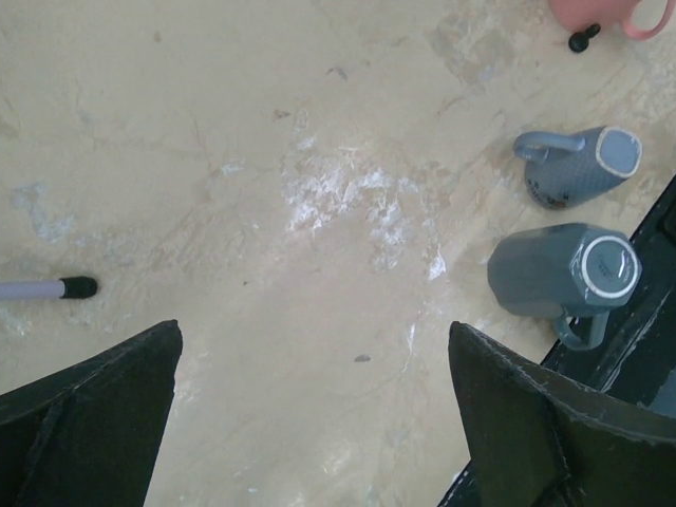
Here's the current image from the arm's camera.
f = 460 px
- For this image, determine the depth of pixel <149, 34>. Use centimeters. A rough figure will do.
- The camera is separated from pixel <149, 34> by 41 cm.
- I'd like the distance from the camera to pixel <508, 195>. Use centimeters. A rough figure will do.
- Pixel <508, 195> is at a depth of 45 cm.
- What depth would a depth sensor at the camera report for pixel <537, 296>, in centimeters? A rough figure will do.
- The range from the camera to pixel <537, 296> is 38 cm.
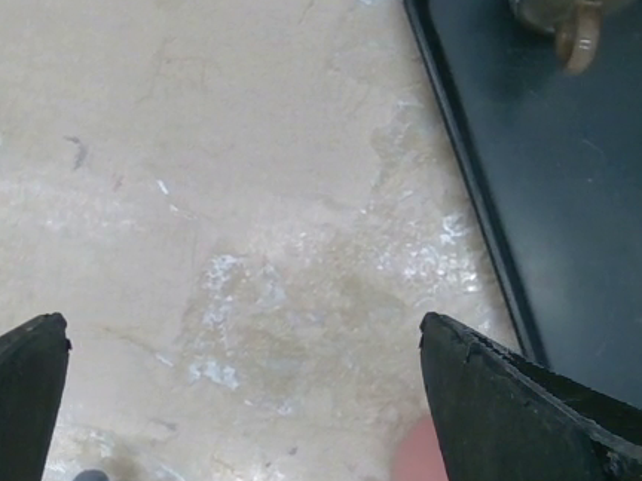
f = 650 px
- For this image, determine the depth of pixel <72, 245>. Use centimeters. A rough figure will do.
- The camera is separated from pixel <72, 245> by 36 cm.
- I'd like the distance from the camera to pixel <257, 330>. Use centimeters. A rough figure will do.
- Pixel <257, 330> is at a depth of 36 cm.
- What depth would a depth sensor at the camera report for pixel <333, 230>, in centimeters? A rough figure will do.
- The range from the camera to pixel <333, 230> is 36 cm.
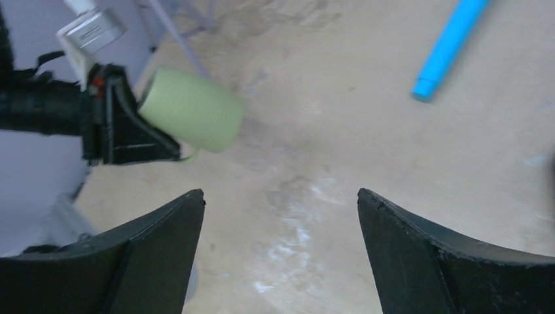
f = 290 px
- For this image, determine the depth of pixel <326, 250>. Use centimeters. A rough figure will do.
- The camera is separated from pixel <326, 250> by 40 cm.
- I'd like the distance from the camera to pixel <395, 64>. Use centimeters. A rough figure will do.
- Pixel <395, 64> is at a depth of 42 cm.
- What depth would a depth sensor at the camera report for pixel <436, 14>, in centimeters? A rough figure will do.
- The range from the camera to pixel <436, 14> is 42 cm.
